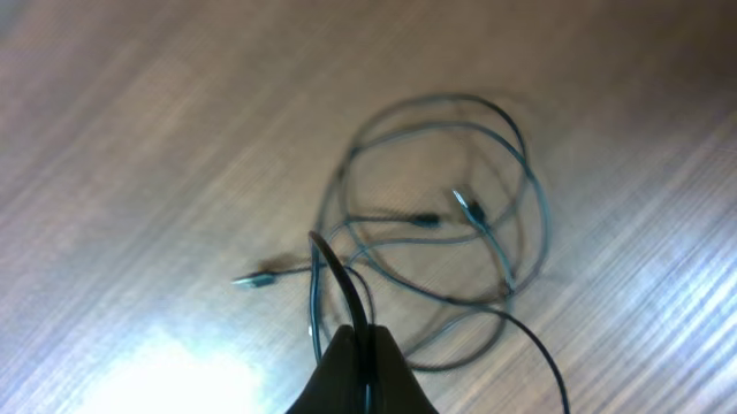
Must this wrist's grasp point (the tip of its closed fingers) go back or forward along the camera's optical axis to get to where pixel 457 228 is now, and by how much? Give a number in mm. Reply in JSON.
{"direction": "forward", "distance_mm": 188}

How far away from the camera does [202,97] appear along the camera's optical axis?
0.32 m

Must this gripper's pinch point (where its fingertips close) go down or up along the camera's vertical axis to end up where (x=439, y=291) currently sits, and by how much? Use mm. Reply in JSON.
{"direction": "down", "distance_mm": 30}

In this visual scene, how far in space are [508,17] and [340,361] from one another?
0.30 m

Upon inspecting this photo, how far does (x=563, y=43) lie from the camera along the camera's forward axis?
0.28 meters

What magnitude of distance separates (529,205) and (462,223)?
0.166 ft

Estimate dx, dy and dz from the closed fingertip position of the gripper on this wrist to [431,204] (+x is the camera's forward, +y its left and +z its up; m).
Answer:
(0.191, -0.051, 0.036)

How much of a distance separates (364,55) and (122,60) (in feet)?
0.71

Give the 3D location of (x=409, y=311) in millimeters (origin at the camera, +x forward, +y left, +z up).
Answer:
(284, -34, -80)

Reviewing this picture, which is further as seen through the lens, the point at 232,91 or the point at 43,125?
the point at 43,125

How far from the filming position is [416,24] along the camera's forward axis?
0.29 m

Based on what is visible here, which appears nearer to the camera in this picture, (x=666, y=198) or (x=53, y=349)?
(x=666, y=198)

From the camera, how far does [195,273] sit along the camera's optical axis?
1.011ft

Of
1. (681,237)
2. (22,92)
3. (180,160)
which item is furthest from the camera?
(22,92)

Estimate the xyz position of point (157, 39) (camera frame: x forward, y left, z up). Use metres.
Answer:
(0.323, 0.181, 0.145)

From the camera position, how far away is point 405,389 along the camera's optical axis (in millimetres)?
62

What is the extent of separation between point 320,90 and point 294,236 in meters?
0.12

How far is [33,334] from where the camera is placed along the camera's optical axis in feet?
1.07

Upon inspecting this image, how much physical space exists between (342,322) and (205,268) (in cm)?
12.2

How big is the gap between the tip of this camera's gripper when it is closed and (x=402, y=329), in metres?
0.20

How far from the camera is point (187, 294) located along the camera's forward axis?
30.8 cm

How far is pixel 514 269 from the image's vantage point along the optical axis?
0.905ft

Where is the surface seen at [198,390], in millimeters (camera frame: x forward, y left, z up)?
(303, 136, -151)

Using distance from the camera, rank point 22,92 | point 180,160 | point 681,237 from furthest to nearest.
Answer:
point 22,92, point 180,160, point 681,237

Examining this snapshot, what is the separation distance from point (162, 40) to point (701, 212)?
1.457 ft

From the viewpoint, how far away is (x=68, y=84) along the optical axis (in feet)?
1.09
